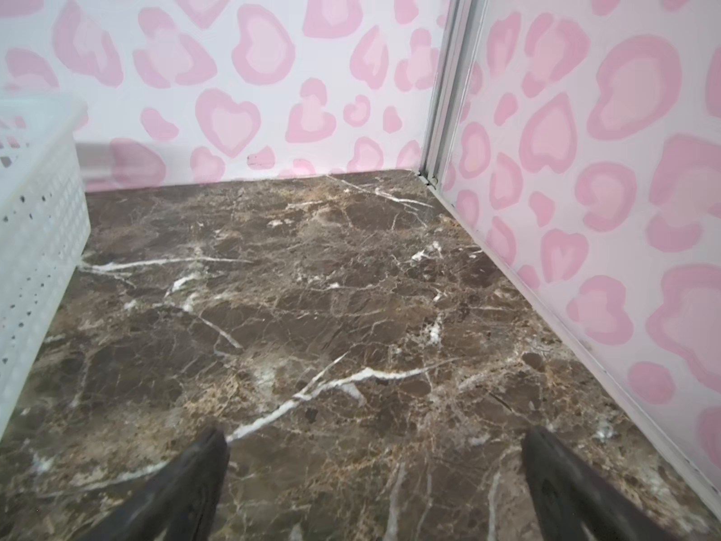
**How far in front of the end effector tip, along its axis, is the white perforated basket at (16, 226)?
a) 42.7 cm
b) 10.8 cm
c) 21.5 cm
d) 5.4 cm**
b)

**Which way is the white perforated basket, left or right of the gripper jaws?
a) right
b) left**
b)

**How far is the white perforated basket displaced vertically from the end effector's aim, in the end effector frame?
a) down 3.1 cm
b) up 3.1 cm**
b)

